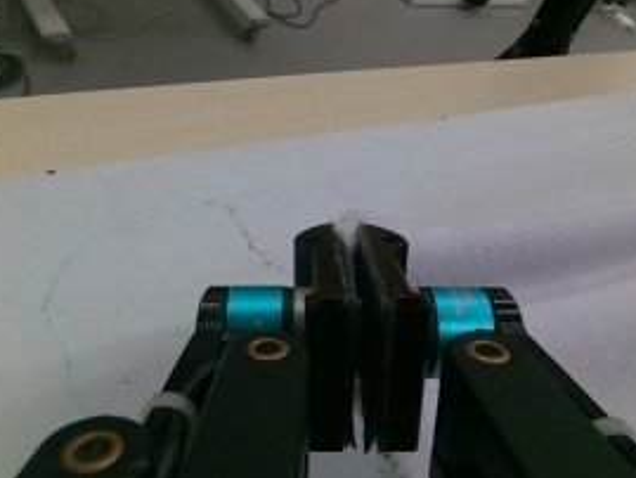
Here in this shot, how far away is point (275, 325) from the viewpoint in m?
0.08

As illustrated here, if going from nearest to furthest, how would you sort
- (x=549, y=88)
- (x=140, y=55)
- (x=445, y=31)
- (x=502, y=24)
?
(x=549, y=88), (x=140, y=55), (x=445, y=31), (x=502, y=24)

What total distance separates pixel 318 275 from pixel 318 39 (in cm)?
174.0

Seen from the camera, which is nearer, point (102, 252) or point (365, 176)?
point (102, 252)

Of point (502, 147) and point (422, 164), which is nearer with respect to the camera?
point (422, 164)

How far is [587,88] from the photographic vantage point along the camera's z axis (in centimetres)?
39.4

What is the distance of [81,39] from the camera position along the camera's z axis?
134.4 cm

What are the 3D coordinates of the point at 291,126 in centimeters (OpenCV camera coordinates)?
(-1.3, -5.4, 25.0)

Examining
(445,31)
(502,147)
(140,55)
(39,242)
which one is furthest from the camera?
(445,31)

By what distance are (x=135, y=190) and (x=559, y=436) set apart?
17.0 centimetres

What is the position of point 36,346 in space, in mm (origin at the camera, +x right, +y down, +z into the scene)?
(-81, 31, 142)

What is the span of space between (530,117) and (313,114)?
0.14 meters

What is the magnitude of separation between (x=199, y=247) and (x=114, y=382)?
0.06 m

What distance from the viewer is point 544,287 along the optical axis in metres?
0.22

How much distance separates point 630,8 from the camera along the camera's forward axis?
2759 millimetres

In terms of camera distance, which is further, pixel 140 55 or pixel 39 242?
pixel 140 55

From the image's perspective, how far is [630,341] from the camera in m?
0.21

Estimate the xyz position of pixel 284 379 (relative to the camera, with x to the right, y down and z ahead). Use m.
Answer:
(-0.004, 0.018, 0.065)

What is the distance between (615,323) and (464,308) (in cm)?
16.4

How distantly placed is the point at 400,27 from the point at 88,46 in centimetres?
112.2

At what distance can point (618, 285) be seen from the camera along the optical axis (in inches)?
9.08

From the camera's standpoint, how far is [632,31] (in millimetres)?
2532

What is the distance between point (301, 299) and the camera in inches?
3.37
